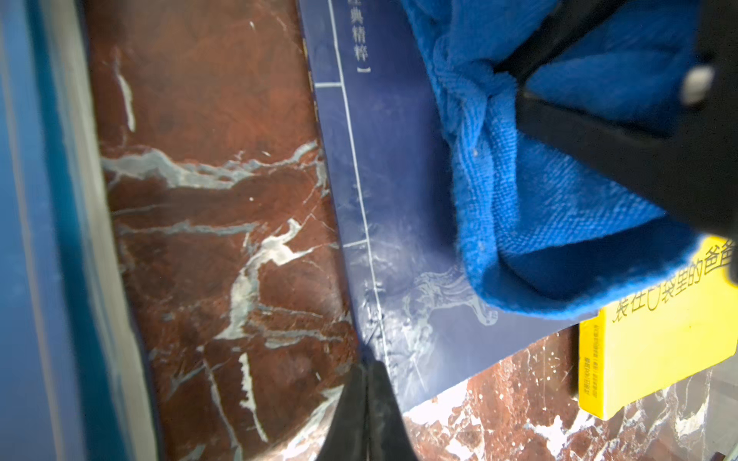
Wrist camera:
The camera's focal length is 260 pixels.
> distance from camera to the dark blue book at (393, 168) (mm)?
101 mm
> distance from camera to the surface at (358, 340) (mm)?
100 mm
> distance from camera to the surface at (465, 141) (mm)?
92 mm
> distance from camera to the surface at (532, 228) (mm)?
89 mm
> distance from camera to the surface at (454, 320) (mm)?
115 mm
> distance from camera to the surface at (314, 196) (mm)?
92 mm
